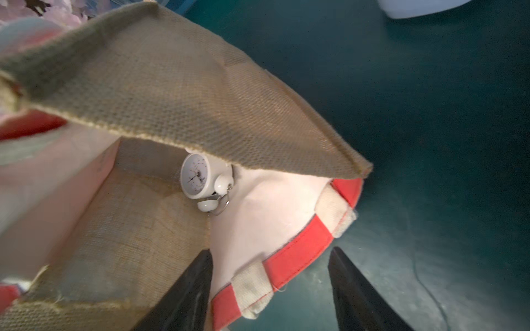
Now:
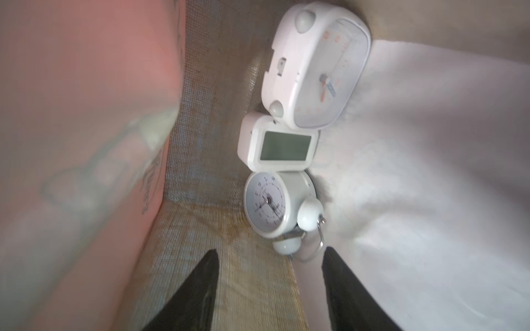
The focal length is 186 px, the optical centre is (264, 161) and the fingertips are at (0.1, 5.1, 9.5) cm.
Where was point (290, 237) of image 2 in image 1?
[209, 199]
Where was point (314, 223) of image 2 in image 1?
[225, 189]
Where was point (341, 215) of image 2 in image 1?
[244, 186]
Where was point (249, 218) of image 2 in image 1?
[182, 187]
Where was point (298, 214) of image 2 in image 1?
[215, 183]
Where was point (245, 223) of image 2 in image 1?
[179, 190]
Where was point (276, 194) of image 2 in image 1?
[204, 170]
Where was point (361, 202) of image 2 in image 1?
[255, 177]
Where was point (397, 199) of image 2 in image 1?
[270, 174]
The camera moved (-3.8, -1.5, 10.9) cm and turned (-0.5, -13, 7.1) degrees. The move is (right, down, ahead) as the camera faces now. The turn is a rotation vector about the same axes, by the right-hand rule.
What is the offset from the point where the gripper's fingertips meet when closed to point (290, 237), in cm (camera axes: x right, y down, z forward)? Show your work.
Match in image 1: (209, 199)
Lens distortion: small
Without the rotation = (209, 199) rotated by (0.5, 13, -7.1) degrees = (257, 200)
Parallax in y = 200 - 237 = -37 px
Pixels from centre = 200 - 161 = 39 px
Depth = (focal length * move down - pixels from centre * move ahead) / parallax = (186 * (-1.5) - 39 * 10.9) / (-37) = (-279 - 425.1) / (-37) = -704.1 / (-37) = 19.0 cm
Right of the camera: about 2.7 cm
Down from the camera: about 7.3 cm
From the fingertips = (right, down, depth) - fingertips = (2.7, 7.3, 19.0) - (0.1, 5.1, 9.5) = (2.6, 2.2, 9.5) cm
Between the fingers? no
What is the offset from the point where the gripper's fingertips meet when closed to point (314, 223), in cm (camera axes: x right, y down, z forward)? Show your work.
Match in image 1: (225, 189)
Lens distortion: small
Without the rotation = (225, 189) rotated by (0.5, 13, -7.1) degrees = (271, 189)
Parallax in x = 271 - 314 = -43 px
Pixels from centre = 271 - 264 = 7 px
Depth = (focal length * move right - pixels from centre * move ahead) / parallax = (186 * (-3.8) - 7 * 10.9) / (-43) = (-706.8 - 76.3) / (-43) = -783.1 / (-43) = 18.2 cm
Right of the camera: about 5.0 cm
Down from the camera: about 5.7 cm
From the fingertips = (right, down, depth) - fingertips = (5.0, 5.7, 18.2) - (0.1, 5.1, 9.5) = (4.9, 0.6, 8.7) cm
Between the fingers? no
